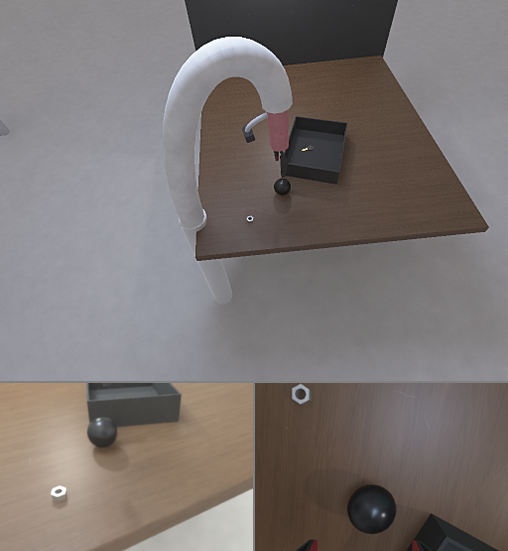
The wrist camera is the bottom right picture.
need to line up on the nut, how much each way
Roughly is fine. Left by 3 in, up by 5 in
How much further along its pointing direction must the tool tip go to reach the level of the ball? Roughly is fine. 3 in
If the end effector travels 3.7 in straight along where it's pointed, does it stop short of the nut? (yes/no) Yes
